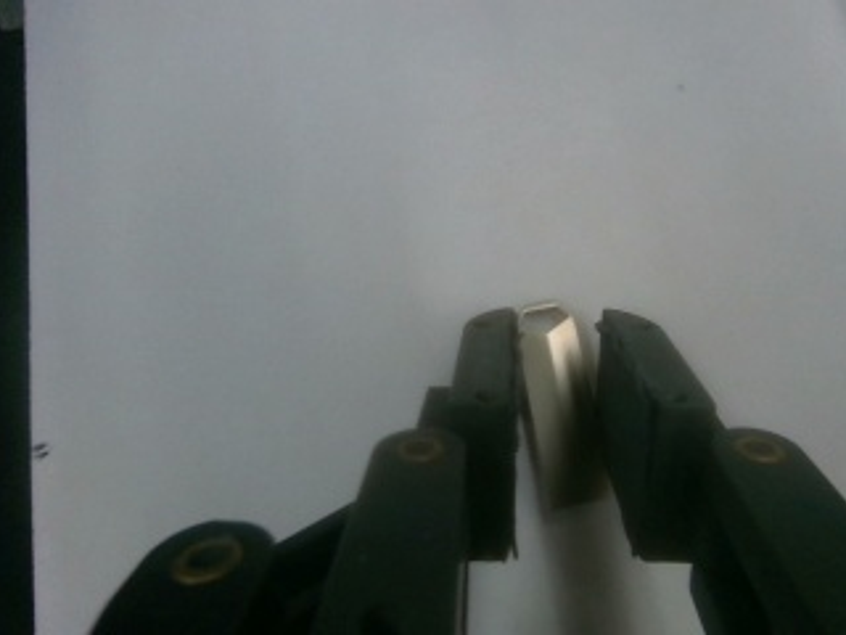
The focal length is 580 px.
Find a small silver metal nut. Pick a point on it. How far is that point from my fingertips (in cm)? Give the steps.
Where the fingertips would meet: pixel (552, 351), depth: about 11.2 cm
Small silver metal nut: pixel (561, 403), depth: about 9.3 cm
Ahead = object depth - fingertip depth = 9.3 - 11.2 = -1.9 cm
Right of the fingertips: about 0.0 cm
Down from the fingertips: about 0.7 cm
Distance = sqrt(ahead^2 + right^2 + down^2) = sqrt((-1.9)^2 + 0.0^2 + 0.7^2) = 2.0 cm
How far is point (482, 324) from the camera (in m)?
0.101
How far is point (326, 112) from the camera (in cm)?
12.8
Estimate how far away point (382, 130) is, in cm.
12.7
